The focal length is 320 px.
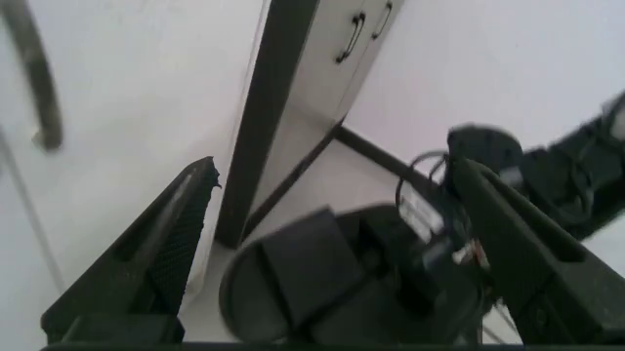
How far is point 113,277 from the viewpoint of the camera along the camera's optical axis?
0.073 metres

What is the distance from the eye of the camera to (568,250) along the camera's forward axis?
8.2 cm

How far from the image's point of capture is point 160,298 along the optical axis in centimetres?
8.3

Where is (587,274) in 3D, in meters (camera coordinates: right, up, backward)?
(0.066, -0.023, -0.075)

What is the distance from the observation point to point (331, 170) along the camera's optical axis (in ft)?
4.265

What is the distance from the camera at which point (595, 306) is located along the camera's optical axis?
0.067m

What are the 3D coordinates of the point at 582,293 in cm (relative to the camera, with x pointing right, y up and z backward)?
(6.1, -2.6, -7.0)

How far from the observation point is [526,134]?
101.6cm

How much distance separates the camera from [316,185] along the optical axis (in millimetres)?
1206

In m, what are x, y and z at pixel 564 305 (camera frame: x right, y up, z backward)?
(0.059, -0.029, -0.072)

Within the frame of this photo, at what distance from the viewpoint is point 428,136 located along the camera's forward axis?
3.856 feet

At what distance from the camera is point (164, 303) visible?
86 millimetres
